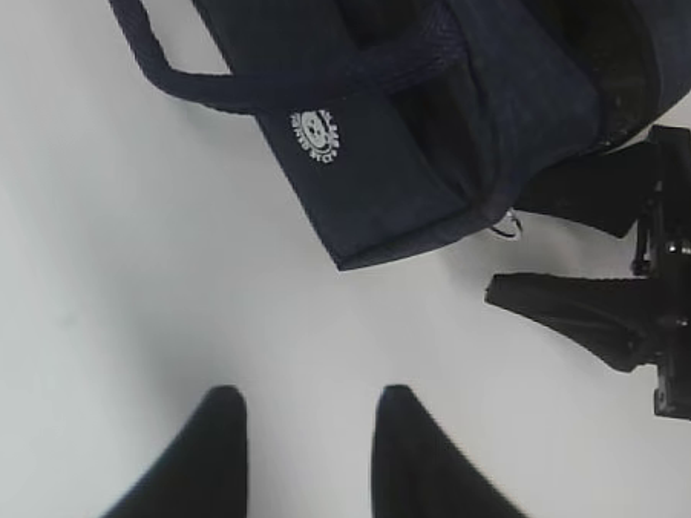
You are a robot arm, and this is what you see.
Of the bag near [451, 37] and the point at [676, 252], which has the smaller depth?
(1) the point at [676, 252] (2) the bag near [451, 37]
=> (2)
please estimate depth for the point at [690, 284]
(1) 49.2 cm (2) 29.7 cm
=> (2)
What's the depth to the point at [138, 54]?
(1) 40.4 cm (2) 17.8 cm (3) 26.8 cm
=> (3)
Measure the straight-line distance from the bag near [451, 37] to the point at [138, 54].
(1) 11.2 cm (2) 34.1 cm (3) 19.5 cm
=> (1)
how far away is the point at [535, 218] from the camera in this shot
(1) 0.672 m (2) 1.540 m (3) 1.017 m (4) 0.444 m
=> (4)
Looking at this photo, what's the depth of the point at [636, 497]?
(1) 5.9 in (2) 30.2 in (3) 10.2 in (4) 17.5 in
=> (4)
